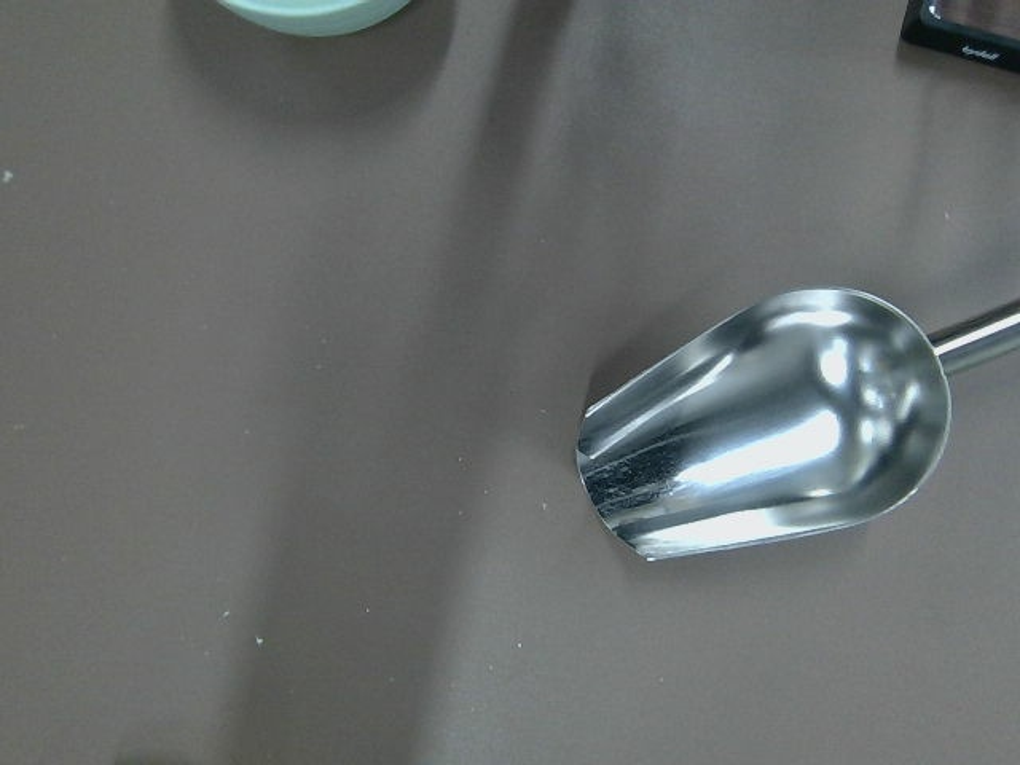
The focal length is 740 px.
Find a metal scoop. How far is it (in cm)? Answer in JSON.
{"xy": [794, 421], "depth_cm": 31.5}
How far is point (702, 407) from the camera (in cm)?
31.9
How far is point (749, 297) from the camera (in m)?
0.337
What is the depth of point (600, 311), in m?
0.338
